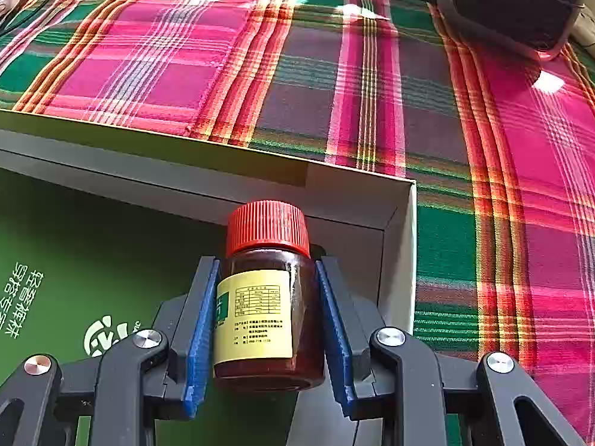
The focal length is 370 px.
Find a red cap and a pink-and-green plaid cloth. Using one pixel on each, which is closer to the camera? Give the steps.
Red cap: at (274, 223), depth ~ 11.1 cm
Pink-and-green plaid cloth: at (301, 45), depth ~ 22.7 cm
Compare the depths: 11.1 < 22.7
Answer: red cap
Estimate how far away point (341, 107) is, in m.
0.193
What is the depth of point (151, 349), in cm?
7.3
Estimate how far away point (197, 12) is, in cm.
25.4
